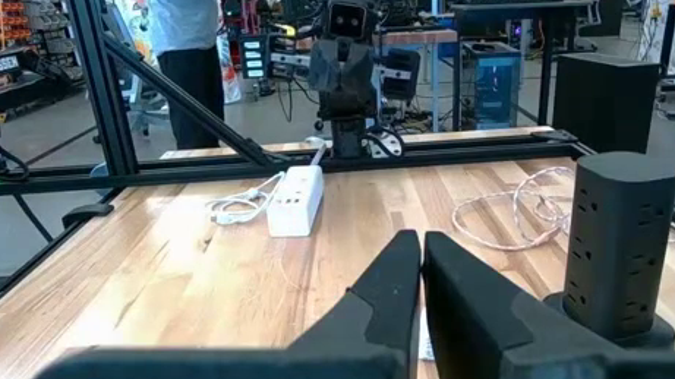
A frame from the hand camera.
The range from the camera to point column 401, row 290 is 7.4 cm.
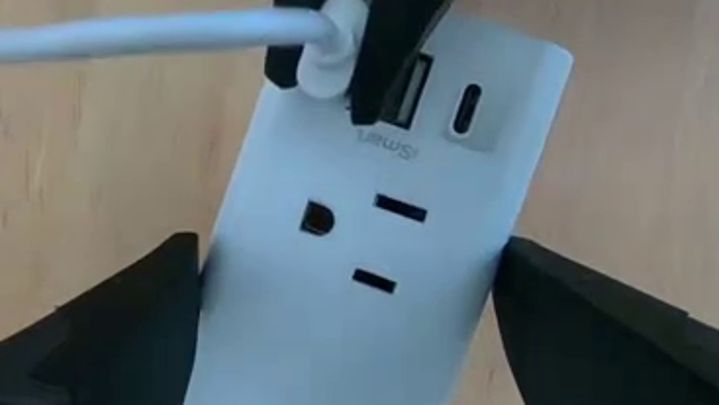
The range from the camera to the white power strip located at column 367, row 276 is 10.6 cm.
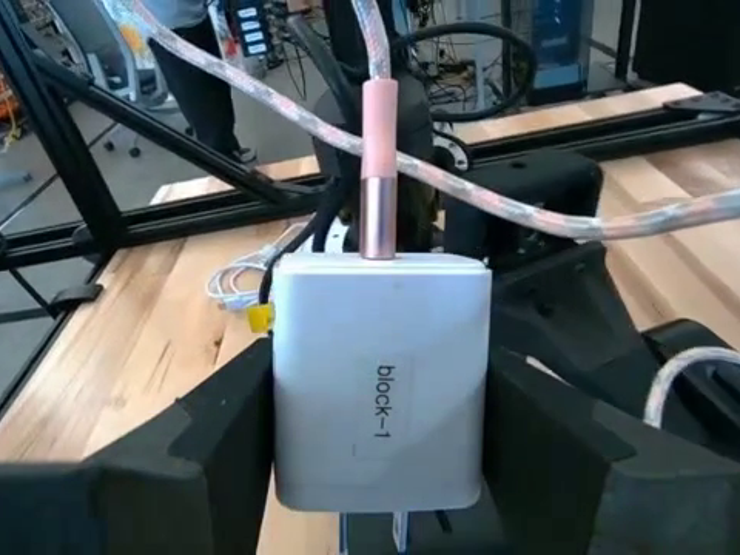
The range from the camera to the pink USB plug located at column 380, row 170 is 9.2 cm.
